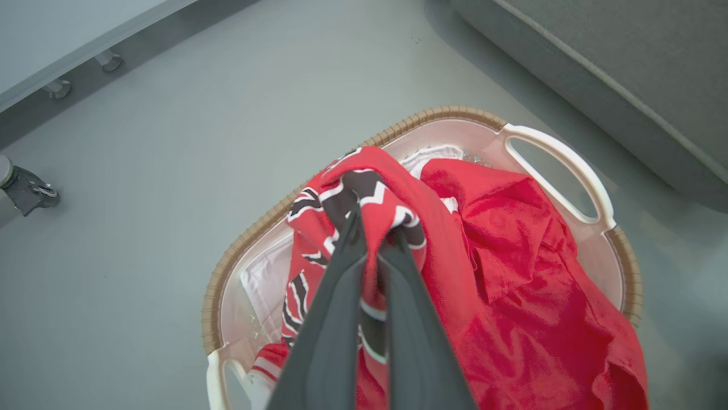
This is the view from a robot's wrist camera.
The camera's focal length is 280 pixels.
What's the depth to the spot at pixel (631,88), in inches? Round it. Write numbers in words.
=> twelve inches
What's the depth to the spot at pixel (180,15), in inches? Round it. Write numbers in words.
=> twenty-one inches
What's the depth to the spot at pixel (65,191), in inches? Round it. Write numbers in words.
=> seventeen inches
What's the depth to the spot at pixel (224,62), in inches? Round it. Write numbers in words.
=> nineteen inches
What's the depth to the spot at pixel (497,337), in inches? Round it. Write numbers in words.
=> nine inches
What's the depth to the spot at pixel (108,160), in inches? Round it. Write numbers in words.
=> seventeen inches
